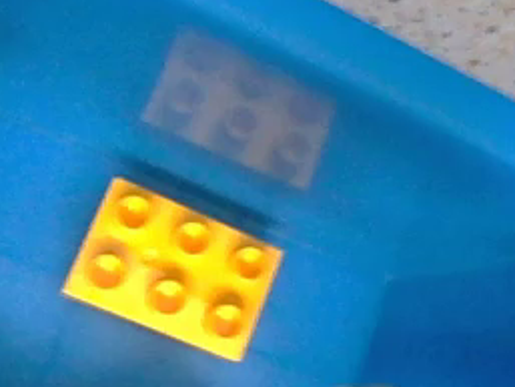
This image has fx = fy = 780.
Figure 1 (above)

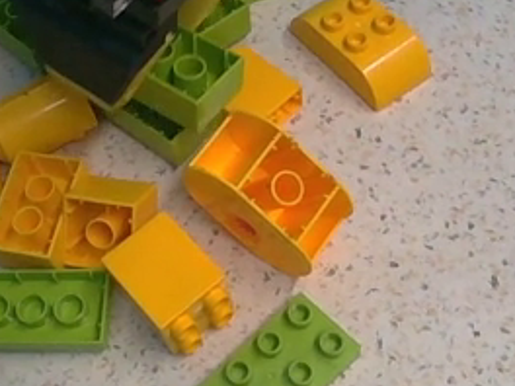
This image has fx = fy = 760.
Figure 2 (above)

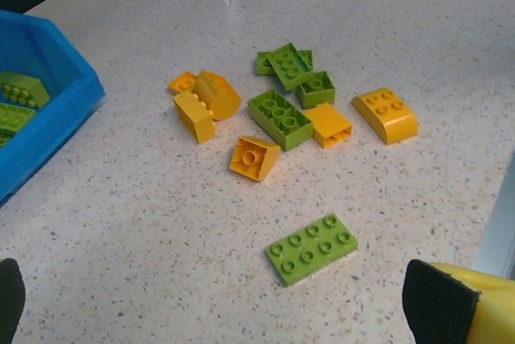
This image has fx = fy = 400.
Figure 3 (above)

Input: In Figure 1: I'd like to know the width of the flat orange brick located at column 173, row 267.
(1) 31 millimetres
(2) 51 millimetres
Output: (1)
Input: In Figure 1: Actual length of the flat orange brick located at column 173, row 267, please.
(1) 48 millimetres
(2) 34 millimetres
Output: (1)
